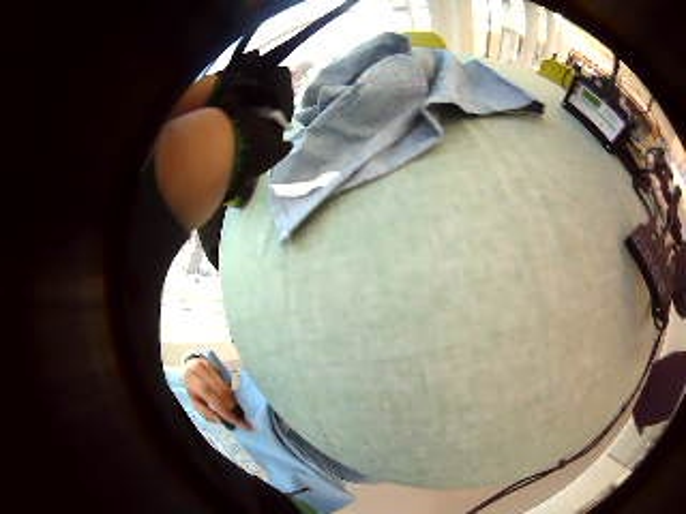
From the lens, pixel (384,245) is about 0.137 m away.
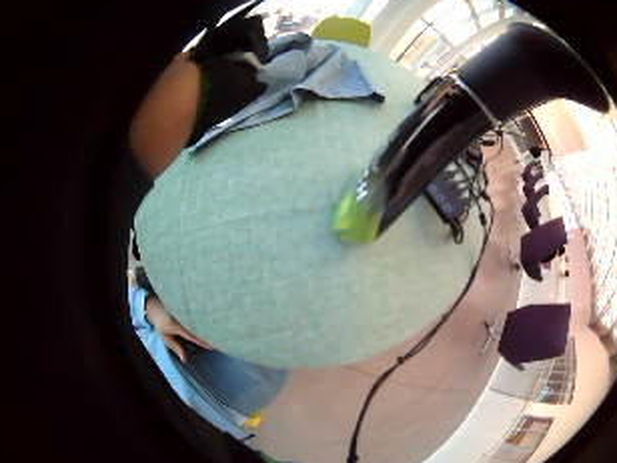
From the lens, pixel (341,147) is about 0.207 m away.
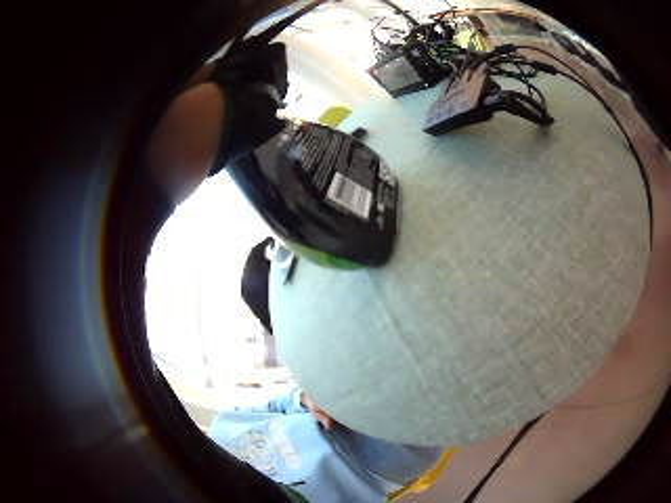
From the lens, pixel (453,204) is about 0.115 m away.
